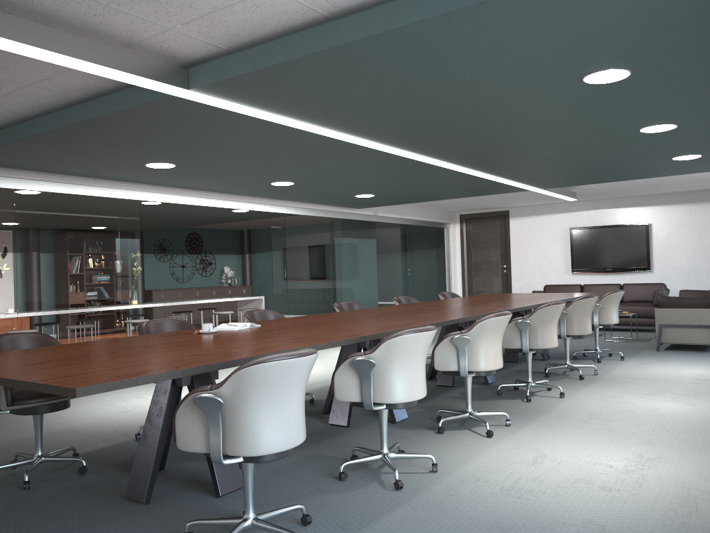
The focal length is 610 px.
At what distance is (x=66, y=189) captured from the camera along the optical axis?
19.0ft

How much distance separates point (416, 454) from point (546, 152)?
322cm

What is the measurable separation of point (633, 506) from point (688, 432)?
1393 mm

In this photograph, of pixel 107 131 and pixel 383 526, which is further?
pixel 107 131

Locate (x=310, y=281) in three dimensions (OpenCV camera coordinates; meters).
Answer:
(-0.63, 0.21, 8.75)

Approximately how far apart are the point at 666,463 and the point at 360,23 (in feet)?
8.72

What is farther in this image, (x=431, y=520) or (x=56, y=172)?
(x=56, y=172)

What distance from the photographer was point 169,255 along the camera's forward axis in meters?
13.9

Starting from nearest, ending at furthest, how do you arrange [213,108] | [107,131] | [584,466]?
[584,466], [213,108], [107,131]

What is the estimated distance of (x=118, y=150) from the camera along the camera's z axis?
4.68 meters

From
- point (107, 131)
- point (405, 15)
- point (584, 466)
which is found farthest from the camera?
point (107, 131)

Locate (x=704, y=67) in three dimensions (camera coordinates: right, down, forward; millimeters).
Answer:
(1793, -1018, 3151)

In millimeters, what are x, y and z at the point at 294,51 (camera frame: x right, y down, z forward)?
(-278, -988, 2821)

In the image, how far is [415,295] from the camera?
36.7 ft

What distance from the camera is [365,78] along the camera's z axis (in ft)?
10.3

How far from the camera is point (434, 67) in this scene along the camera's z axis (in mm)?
3012

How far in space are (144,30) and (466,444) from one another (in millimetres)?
2820

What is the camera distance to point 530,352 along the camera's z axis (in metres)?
4.83

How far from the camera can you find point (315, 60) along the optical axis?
285 centimetres

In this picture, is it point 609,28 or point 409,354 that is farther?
point 409,354

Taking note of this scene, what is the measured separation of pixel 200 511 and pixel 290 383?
0.96 m

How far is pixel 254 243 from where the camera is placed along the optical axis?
51.5ft

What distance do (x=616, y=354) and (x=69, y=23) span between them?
256 inches
